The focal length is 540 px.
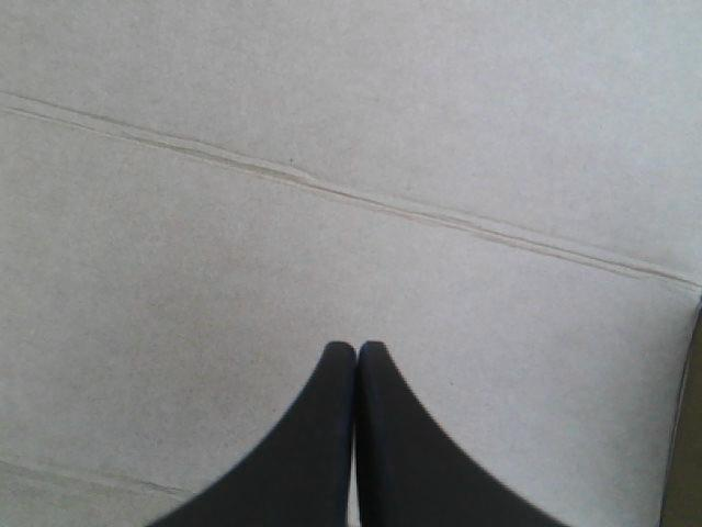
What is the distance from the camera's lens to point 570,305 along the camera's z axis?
0.585 feet

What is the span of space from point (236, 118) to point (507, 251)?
3.76 inches

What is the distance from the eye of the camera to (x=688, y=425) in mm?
178

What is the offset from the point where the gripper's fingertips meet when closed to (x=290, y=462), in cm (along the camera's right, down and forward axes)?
(-0.9, -0.2, -4.9)

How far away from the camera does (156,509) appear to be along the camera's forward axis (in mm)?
191

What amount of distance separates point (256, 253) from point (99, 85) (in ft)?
0.227

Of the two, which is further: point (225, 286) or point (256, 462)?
point (225, 286)

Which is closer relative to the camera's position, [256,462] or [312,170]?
[256,462]

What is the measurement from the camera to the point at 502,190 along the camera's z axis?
6.74 inches

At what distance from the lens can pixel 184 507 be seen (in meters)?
0.062

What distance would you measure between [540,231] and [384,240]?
5.0 centimetres

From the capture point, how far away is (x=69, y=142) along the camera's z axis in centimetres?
16.9

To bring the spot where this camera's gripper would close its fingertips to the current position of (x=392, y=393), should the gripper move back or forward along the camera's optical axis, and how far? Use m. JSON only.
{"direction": "back", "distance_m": 0.028}

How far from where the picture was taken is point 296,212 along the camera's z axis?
172mm

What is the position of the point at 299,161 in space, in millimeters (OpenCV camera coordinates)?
(-16, -24, 169)

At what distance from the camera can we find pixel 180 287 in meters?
0.176

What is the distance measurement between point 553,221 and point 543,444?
0.254 ft

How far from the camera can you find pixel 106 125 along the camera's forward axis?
6.62 inches

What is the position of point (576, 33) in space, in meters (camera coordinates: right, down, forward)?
(0.068, -0.061, 0.163)

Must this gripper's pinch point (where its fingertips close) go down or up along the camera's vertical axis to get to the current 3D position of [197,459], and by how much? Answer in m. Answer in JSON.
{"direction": "down", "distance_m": 0.044}

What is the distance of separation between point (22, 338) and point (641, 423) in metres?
0.209

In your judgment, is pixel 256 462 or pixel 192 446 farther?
pixel 192 446

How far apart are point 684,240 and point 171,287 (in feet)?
0.543

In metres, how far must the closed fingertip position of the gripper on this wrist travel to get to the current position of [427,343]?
0.063

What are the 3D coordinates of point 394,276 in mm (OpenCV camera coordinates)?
(14, 12, 176)
